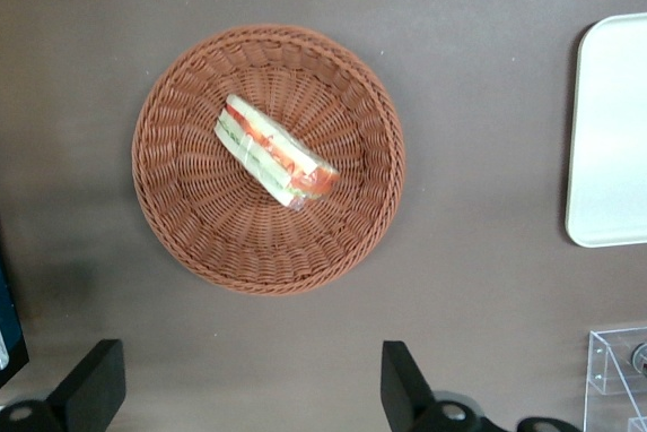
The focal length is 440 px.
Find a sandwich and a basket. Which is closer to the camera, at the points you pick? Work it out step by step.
Sandwich: pixel (274, 153), depth ≈ 42.0 cm
Basket: pixel (184, 213), depth ≈ 52.5 cm
Compare the depths: 42.0 < 52.5
Closer to the camera: sandwich
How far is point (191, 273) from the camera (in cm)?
56.3
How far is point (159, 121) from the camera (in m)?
0.476
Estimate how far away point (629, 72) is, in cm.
49.3
